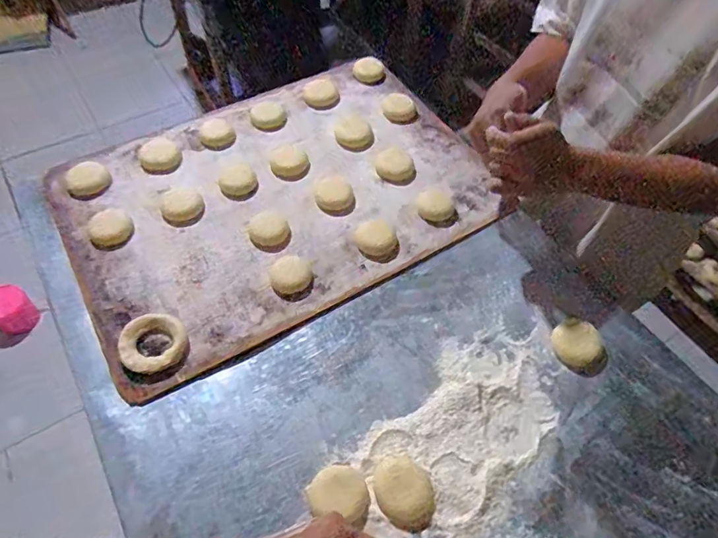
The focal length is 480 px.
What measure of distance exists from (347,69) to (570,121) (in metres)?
0.391

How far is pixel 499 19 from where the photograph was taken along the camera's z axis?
1102 mm

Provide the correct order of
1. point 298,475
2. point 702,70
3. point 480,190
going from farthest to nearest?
point 480,190 → point 702,70 → point 298,475

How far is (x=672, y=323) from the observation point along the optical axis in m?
0.601

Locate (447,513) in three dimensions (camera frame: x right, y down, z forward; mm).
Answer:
(89, 247, 485)

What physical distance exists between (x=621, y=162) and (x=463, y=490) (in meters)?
0.468

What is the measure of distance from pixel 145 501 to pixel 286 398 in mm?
171

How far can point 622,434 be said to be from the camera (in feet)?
1.762

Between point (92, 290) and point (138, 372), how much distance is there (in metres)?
0.149

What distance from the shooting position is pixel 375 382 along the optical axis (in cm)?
56.5

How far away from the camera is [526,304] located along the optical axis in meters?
0.630

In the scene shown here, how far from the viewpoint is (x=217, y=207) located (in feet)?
2.225

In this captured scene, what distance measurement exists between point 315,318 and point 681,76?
538 millimetres

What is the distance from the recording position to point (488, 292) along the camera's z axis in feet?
2.090

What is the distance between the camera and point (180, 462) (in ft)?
1.661

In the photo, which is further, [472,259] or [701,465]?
[472,259]

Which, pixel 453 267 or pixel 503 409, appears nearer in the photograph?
pixel 503 409

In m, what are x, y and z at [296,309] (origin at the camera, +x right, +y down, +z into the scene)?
(-0.079, 0.051, 0.609)

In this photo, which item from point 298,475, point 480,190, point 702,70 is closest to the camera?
point 298,475

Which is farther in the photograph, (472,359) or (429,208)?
(429,208)

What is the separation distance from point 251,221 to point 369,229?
0.537 feet

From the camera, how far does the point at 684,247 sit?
613mm

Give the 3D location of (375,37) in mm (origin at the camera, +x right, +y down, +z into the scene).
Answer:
(35, -506, 1053)
